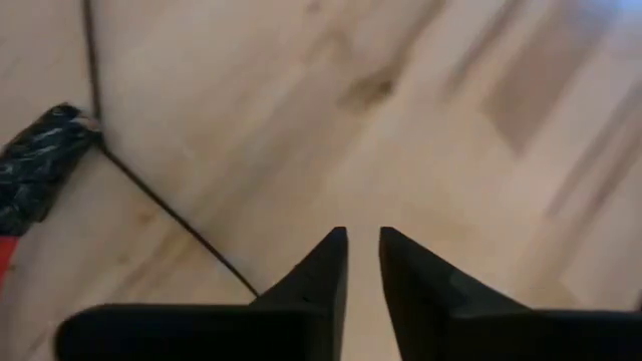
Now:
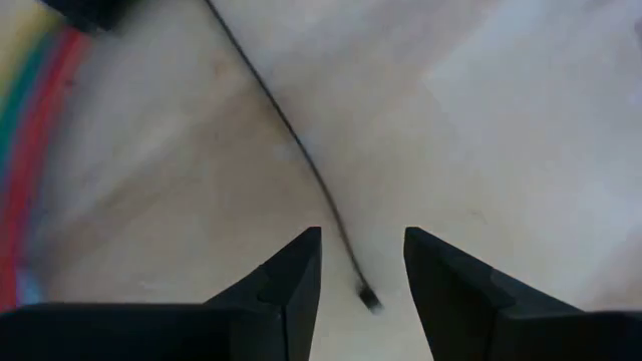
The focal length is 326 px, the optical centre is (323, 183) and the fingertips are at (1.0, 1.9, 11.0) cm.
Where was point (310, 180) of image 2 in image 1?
[241, 288]
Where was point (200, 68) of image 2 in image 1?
[126, 223]
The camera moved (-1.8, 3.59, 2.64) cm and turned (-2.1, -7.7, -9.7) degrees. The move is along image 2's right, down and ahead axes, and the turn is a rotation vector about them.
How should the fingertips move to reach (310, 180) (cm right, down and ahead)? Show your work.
Same point in image 1: (241, 288)
Lens distortion: small
Corrected for the turn = (241, 288) rotated by (2.1, 7.7, 9.7) degrees = (272, 261)
Parallax in y = 261 − 180 = 81 px
Pixels from centre = 261 − 183 = 78 px
Depth = (focal length × move down − pixels from centre × move ahead) / parallax = (326 × 3.59 − 78 × 2.64) / 81 = (1170.34 − 205.92) / 81 = 964.42 / 81 = 11.9 cm
Right of the camera = (x − centre x) × depth / focal length = (310 − 323) × 11.9 / 326 = -0.5 cm
Down from the camera = (y − centre y) × depth / focal length = (180 − 183) × 11.9 / 326 = -0.1 cm
Offset = (right, down, depth) − fingertips = (-0.5, -0.1, 11.9) − (1.0, 1.9, 11.0) = (-1.5, -2.0, 0.9) cm
Between the fingers? no
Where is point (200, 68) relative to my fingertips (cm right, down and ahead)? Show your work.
Same point in image 1: (126, 223)
Lens distortion: small
Corrected for the turn = (126, 223) rotated by (2.1, 7.7, 9.7) degrees = (179, 181)
Parallax in y = 181 − 68 = 113 px
Pixels from centre = 181 − 183 = -2 px
Depth = (focal length × move down − pixels from centre × move ahead) / parallax = (326 × 3.59 − (-2) × 2.64) / 113 = (1170.34 − (-5.28)) / 113 = 1175.62 / 113 = 10.4 cm
Right of the camera = (x − centre x) × depth / focal length = (200 − 323) × 10.4 / 326 = -3.9 cm
Down from the camera = (y − centre y) × depth / focal length = (68 − 183) × 10.4 / 326 = -3.7 cm
Offset = (right, down, depth) − fingertips = (-3.9, -3.7, 10.4) − (1.0, 1.9, 11.0) = (-4.9, -5.6, -0.6) cm
Between the fingers? no
